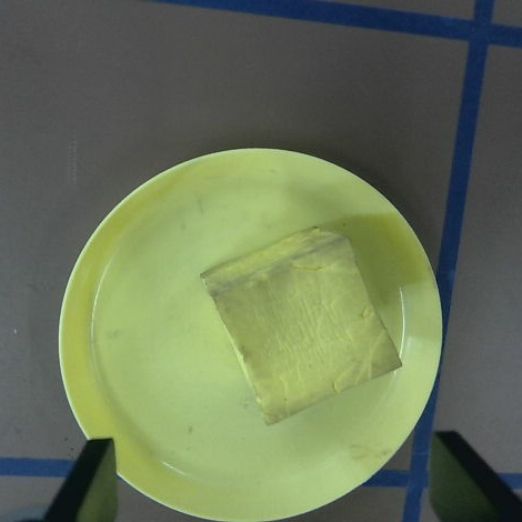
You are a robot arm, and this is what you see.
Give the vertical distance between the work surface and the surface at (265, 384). Approx. 6.0 centimeters.
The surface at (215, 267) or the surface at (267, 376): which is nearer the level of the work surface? The surface at (215, 267).
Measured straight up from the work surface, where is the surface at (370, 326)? Approx. 5.9 centimeters.
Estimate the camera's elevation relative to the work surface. Approx. 25.4 centimeters.
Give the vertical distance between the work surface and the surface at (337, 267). Approx. 5.5 centimeters.
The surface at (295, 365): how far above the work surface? Approx. 6.0 centimeters.
